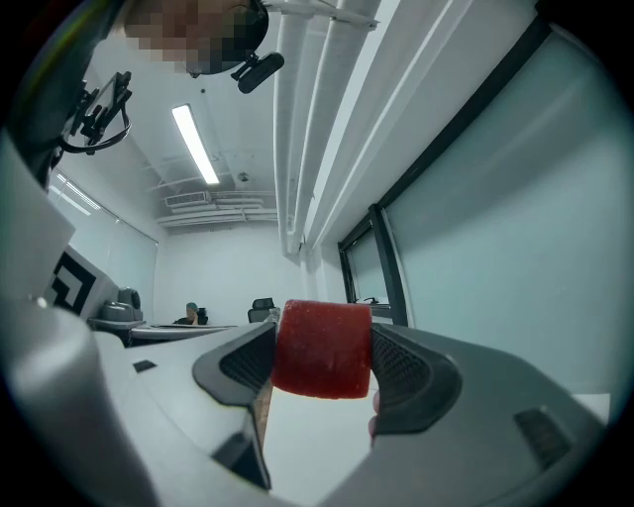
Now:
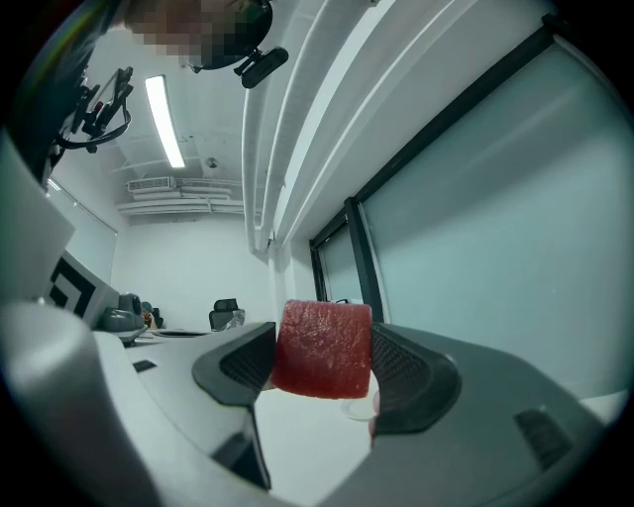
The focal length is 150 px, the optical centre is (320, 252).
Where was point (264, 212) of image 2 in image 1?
[296, 219]
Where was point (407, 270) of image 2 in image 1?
[427, 271]
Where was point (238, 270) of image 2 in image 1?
[272, 272]
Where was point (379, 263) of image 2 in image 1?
[403, 265]
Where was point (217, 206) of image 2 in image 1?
[251, 215]
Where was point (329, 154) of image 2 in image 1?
[351, 168]
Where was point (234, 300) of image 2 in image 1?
[270, 299]
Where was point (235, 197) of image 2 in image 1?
[267, 206]
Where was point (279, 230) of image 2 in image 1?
[310, 234]
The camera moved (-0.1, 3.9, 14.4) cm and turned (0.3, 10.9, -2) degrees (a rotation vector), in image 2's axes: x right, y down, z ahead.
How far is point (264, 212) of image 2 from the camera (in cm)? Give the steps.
In image 1: (296, 219)
Lens distortion: small
With the camera's turn undone = (296, 219) rotated by (-0.3, -10.9, 2) degrees = (267, 217)
Disparity in y = 217 − 212 = 5 px, too small to triangulate
Depth ≈ 150.3 cm
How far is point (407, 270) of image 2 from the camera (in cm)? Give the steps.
In image 1: (427, 271)
Lens distortion: too large to triangulate
Depth ≈ 79.3 cm
